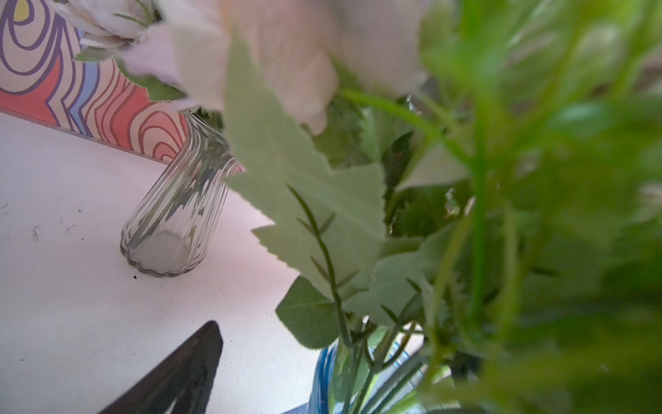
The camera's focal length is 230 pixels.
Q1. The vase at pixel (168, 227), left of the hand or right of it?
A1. Left.

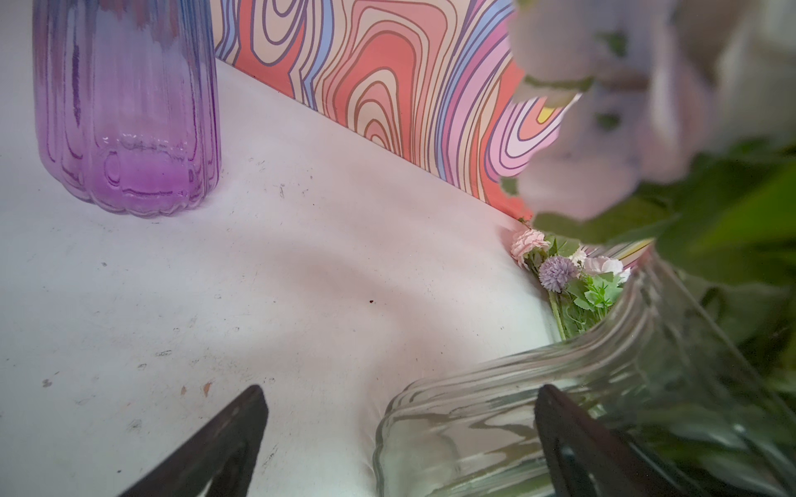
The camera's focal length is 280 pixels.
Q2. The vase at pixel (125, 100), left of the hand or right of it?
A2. Left.

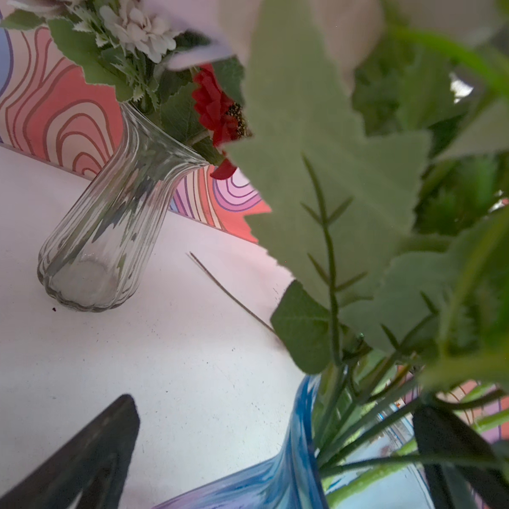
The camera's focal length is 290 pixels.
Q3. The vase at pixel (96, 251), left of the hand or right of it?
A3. Left.

